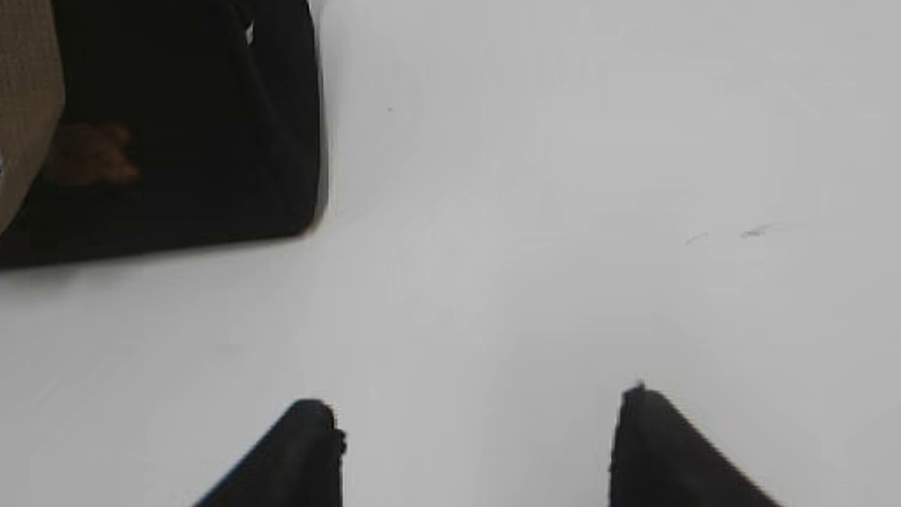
remaining TCP advance to the bag seen at (182, 23) - 23.0 cm.
the bag seen at (182, 23) sideways distance from gripper - 10.2 cm to the left.
Fingers up or down in cam image for the bag seen at (182, 23) - Up.
